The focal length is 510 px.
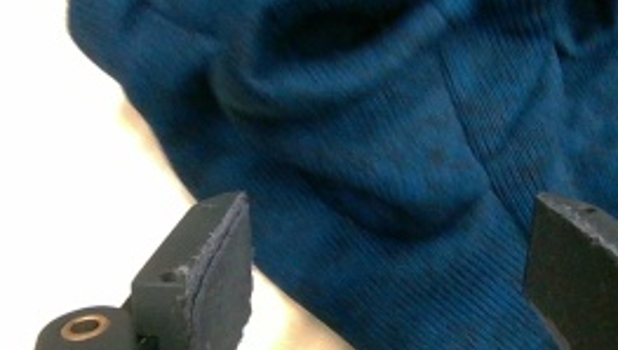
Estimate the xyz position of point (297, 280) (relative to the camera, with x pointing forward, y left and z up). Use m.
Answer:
(0.148, 0.003, -0.031)

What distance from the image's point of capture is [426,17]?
0.148 meters

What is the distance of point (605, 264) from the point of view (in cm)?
7.3

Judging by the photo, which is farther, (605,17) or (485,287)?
(605,17)

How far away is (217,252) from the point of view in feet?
0.270

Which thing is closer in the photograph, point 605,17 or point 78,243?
point 78,243

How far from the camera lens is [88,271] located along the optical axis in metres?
0.150

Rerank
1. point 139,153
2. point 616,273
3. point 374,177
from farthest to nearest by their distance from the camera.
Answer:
1. point 139,153
2. point 374,177
3. point 616,273

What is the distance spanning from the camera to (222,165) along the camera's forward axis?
0.153 m

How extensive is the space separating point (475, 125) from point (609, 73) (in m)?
0.065

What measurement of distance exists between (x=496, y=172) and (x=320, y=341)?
7.3 centimetres

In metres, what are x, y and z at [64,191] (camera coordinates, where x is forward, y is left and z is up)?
(0.158, 0.073, -0.005)

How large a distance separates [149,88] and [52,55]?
4.7 cm

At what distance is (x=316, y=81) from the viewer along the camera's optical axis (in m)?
0.140

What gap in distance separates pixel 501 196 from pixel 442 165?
0.080ft

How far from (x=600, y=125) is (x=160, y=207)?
14.8 centimetres

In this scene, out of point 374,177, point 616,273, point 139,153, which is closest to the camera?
point 616,273

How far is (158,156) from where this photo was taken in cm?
16.4

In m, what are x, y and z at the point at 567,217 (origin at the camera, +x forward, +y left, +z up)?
(0.084, -0.044, -0.007)

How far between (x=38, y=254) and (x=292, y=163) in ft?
0.255

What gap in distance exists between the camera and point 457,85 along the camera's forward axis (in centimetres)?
15.4

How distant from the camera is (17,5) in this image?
18.1 cm

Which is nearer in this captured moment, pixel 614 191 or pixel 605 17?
pixel 614 191
